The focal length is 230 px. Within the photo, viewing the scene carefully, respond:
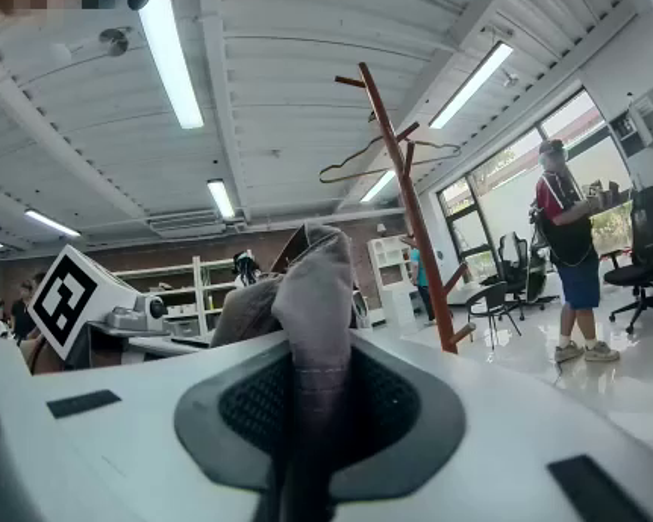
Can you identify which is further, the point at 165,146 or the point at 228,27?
the point at 165,146

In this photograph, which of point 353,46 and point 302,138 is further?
point 302,138

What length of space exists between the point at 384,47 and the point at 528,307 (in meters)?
3.847

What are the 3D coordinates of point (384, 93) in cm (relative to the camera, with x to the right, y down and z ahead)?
(62.4, -177.7, 198.6)

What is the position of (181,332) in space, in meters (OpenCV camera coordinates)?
(-2.470, 1.298, 3.600)

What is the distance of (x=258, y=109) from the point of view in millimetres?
1947

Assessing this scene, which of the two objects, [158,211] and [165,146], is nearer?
[165,146]

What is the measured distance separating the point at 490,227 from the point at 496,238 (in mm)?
232

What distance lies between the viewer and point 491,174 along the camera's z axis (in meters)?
3.355

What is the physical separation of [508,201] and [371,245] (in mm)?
2684

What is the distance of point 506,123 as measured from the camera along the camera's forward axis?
2.496 m

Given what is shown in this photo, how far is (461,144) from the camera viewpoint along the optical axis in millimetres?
3341

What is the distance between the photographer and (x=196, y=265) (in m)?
3.851

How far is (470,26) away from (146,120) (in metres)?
3.116

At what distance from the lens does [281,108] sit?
1.986 meters

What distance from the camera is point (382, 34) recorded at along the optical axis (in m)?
1.277

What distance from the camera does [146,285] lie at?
376.6 cm
